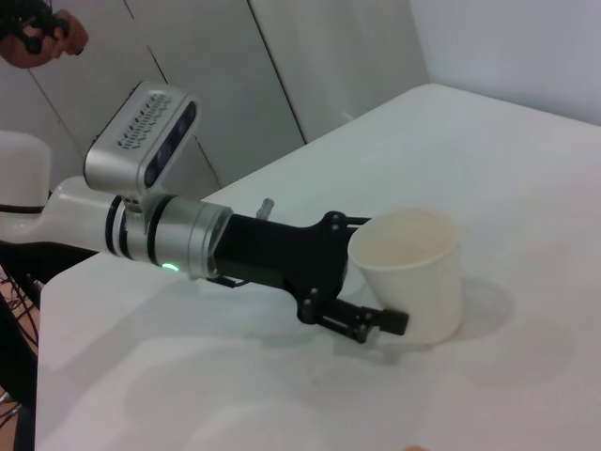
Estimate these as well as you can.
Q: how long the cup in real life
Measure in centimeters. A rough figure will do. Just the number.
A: 9
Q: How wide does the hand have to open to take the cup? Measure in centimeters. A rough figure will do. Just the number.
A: 6
